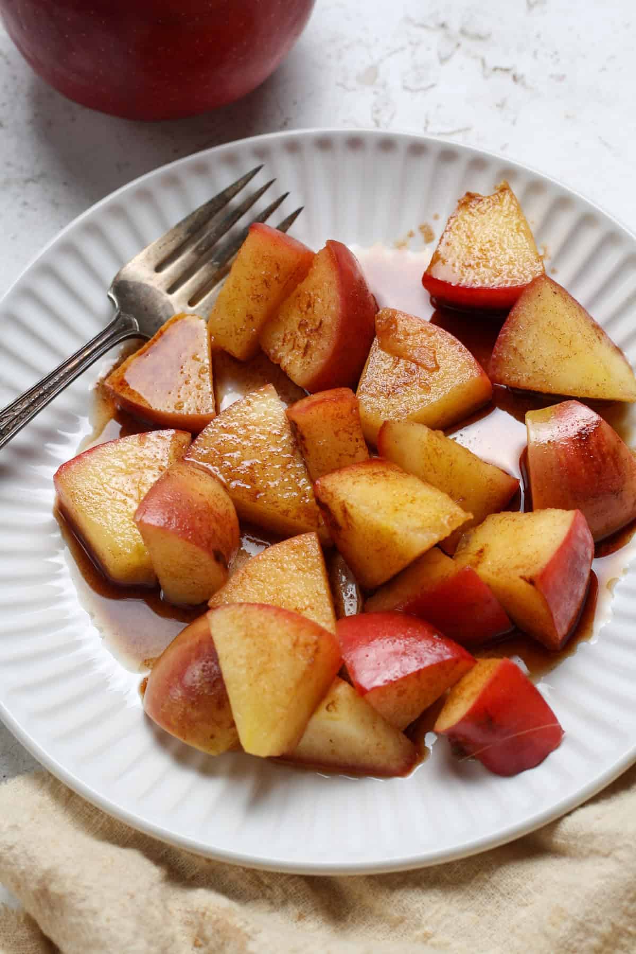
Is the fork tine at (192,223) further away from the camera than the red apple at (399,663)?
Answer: yes
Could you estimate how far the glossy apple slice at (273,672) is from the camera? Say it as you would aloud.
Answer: thirty-seven centimetres
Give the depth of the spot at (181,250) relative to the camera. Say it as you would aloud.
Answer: forty-six centimetres
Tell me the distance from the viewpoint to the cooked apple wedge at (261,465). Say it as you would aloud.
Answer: forty-two centimetres
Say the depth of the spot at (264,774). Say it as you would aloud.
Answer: thirty-nine centimetres
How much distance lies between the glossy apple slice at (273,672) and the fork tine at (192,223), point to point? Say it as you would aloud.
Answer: sixteen centimetres
